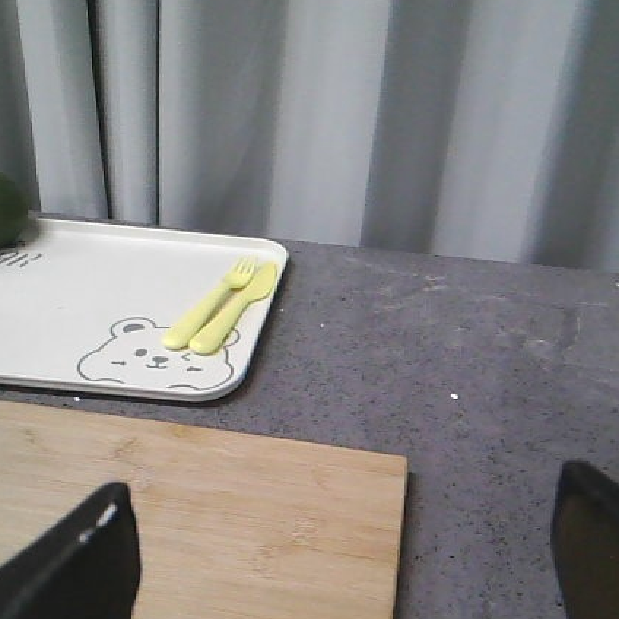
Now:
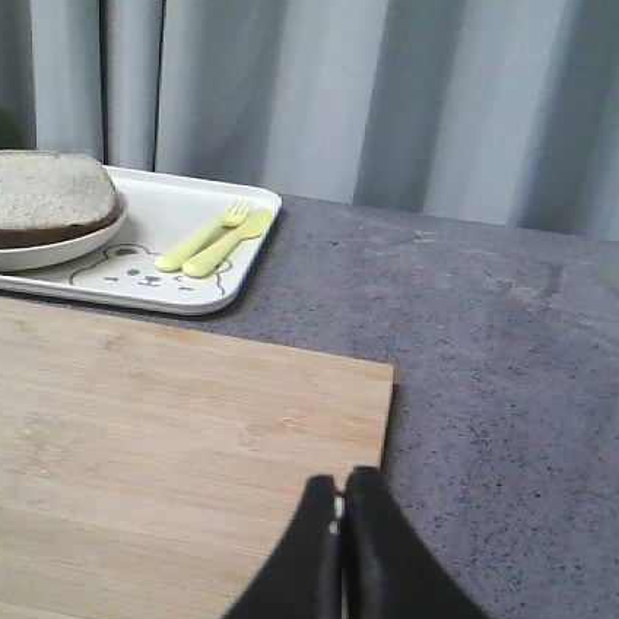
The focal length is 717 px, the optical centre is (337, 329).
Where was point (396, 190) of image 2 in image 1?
[403, 230]
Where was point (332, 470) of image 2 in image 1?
[347, 598]
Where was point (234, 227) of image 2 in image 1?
[241, 288]
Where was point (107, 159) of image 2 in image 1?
[110, 216]
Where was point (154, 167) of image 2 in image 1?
[157, 221]
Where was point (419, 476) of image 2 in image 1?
[437, 589]
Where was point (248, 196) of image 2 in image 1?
[254, 248]
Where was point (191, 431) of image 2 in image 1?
[204, 557]
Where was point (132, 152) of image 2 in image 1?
[135, 205]
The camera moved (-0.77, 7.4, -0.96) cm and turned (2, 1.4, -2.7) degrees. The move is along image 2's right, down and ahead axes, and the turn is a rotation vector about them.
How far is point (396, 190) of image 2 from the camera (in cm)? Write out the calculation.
In image 1: (403, 230)
Lens distortion: small
With the camera's turn undone = (403, 230) rotated by (-2, -1.4, 2.7) degrees = (389, 258)
Disparity in y = 258 - 190 = 68 px
Pixels from centre = 258 - 329 = -71 px
Depth = (focal length · move down - pixels from centre · move ahead) / disparity = (717 · 7.4 - (-71) · (-0.96)) / 68 = (5305.8 - 68.16) / 68 = 5237.64 / 68 = 77.0 cm
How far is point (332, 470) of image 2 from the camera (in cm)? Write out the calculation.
In image 1: (347, 598)
Lens distortion: small
With the camera's turn undone = (347, 598) rotated by (-2, -1.4, 2.7) degrees = (316, 627)
Disparity in y = 627 - 470 = 157 px
Pixels from centre = 627 - 329 = 298 px
Depth = (focal length · move down - pixels from centre · move ahead) / disparity = (717 · 7.4 - 298 · (-0.96)) / 157 = (5305.8 - (-286.08)) / 157 = 5591.88 / 157 = 35.6 cm
